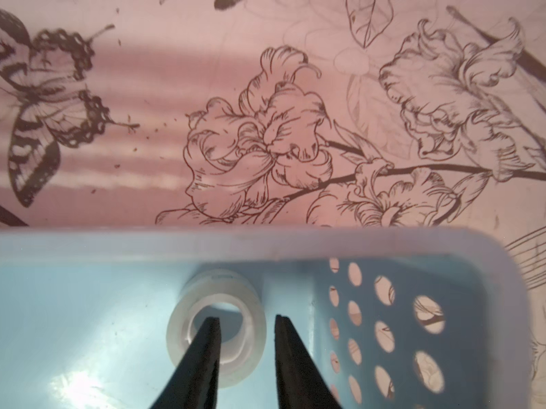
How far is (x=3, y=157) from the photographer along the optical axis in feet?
0.32

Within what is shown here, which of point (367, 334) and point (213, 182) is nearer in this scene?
point (367, 334)

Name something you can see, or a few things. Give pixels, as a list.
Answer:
- colourless transparent tape roll [219, 287]

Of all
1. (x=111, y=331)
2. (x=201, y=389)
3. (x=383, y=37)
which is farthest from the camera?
(x=383, y=37)

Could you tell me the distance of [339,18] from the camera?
13.6 cm

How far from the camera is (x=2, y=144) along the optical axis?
0.324 feet

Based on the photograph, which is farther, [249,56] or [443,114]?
[443,114]

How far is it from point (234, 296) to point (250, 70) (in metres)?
0.11

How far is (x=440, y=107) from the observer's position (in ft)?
0.49

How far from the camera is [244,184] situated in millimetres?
125

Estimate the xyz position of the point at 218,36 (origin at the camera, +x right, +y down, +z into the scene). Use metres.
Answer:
(-0.030, -0.085, 0.121)

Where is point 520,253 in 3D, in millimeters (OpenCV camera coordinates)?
(156, 29, 166)

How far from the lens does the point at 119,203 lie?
111mm

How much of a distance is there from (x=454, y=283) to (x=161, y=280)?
11.6 cm

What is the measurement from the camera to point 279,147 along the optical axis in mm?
129

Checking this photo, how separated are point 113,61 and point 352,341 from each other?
0.556 ft

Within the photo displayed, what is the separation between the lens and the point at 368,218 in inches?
5.59

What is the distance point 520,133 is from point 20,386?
31.4 cm
